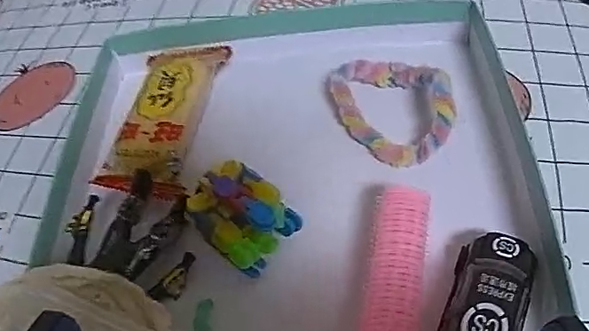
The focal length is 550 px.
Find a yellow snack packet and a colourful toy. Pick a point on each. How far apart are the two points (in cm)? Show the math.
Yellow snack packet: pixel (165, 117), depth ≈ 27.6 cm
Colourful toy: pixel (243, 215), depth ≈ 22.4 cm
Offset across the image ≈ 6.4 cm
Depth offset = 27.6 − 22.4 = 5.2 cm
Straight-line distance = √(offset across the image² + depth offset²) = √(6.4² + 5.2²) = 8.2 cm
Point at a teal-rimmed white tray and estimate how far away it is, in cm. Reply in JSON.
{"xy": [511, 98], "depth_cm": 25.2}
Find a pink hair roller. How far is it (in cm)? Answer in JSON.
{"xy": [387, 293], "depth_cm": 20.3}
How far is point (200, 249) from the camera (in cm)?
25.4
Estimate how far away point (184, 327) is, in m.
0.229
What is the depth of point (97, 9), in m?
0.408
